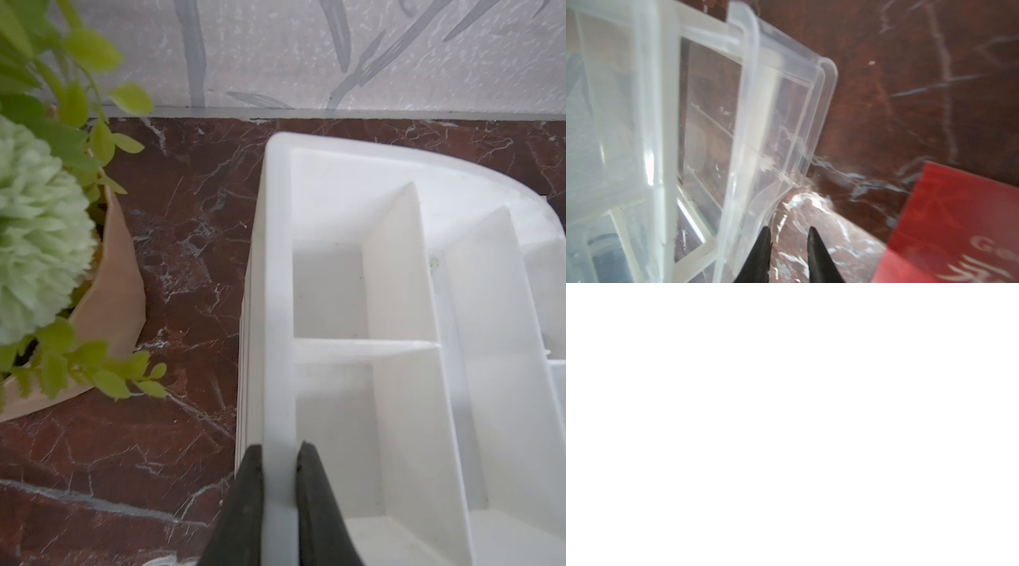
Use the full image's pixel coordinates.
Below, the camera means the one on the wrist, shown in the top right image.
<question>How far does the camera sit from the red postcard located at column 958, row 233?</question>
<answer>It's 2.8 in away.</answer>
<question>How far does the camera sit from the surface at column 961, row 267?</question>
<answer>It's 2.9 in away.</answer>
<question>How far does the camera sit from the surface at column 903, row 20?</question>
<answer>It's 2.8 in away.</answer>
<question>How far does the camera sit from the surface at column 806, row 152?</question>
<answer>It's 4.4 in away.</answer>
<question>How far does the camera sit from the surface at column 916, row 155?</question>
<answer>It's 3.0 in away.</answer>
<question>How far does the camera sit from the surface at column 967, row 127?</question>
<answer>It's 2.6 in away.</answer>
